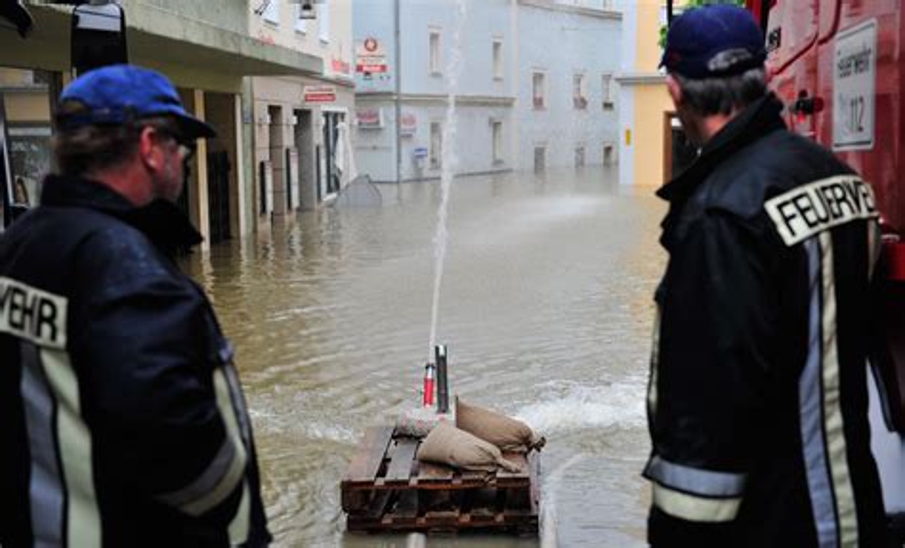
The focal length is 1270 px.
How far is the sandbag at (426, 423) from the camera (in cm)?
654.7
